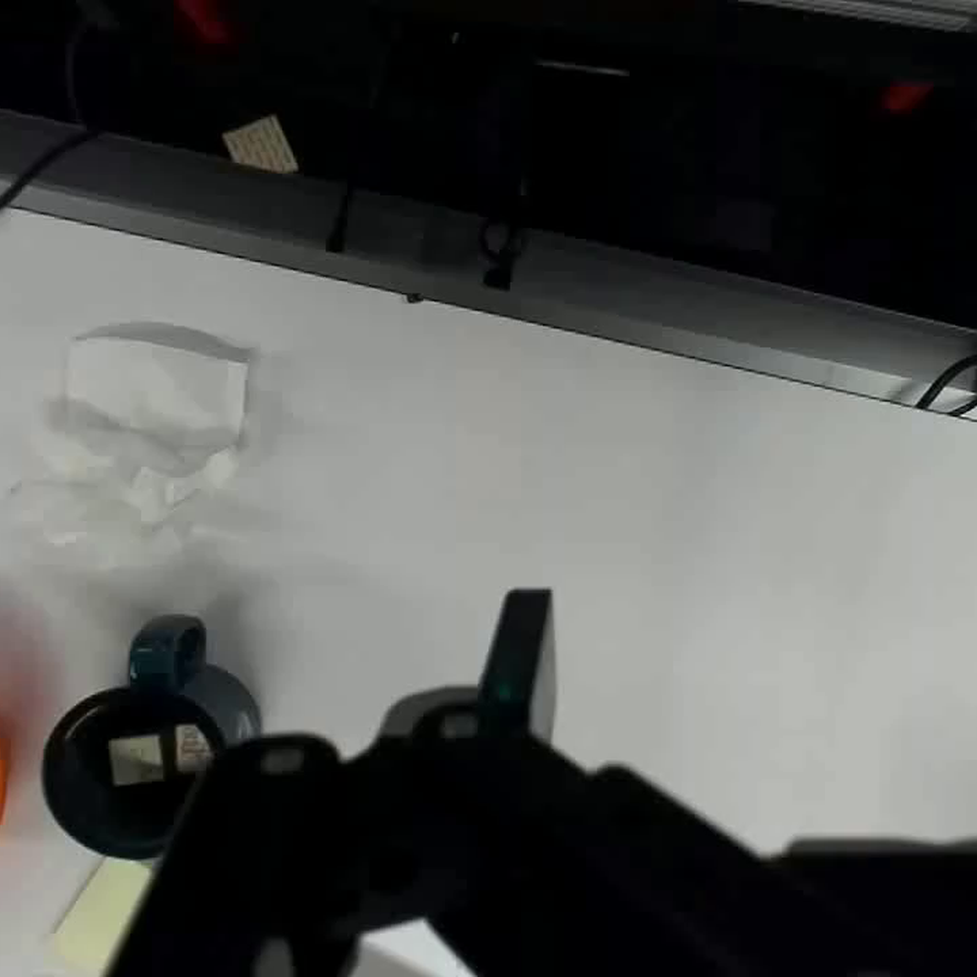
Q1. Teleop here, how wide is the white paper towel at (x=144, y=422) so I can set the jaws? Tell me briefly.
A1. The real width of the white paper towel at (x=144, y=422) is roughly 12.1 cm.

